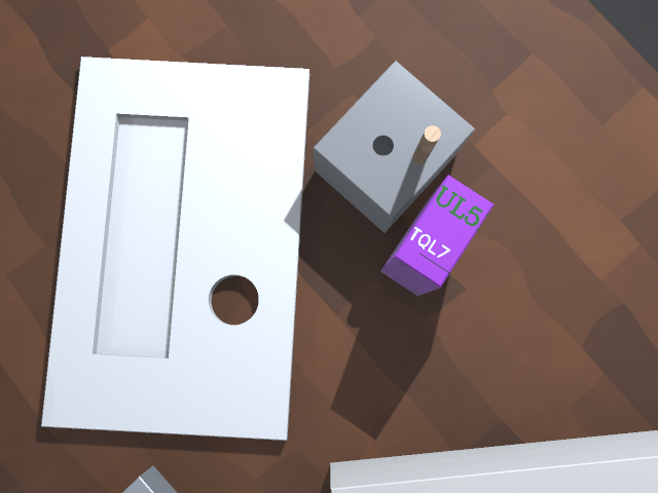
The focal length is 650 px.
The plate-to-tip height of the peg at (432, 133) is 4.0 centimetres.
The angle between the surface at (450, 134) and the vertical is 90 degrees.
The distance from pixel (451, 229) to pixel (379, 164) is 5.4 centimetres.
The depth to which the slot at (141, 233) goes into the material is 0.6 centimetres.
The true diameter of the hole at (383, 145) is 1.1 centimetres.
